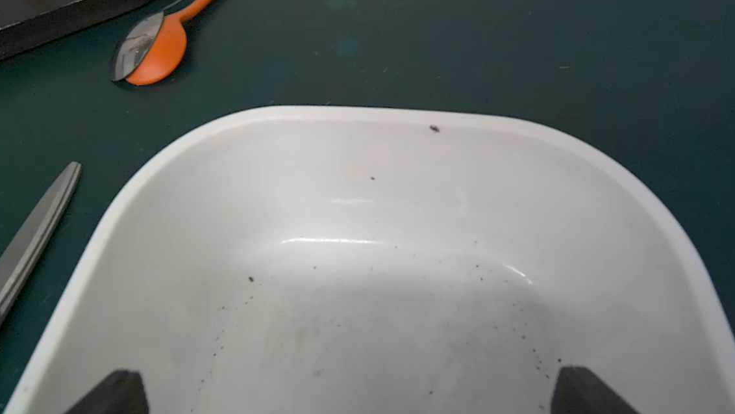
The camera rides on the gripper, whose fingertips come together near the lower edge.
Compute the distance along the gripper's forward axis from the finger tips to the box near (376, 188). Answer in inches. 3.1 inches
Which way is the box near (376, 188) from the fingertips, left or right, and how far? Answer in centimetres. Right 1.6 centimetres
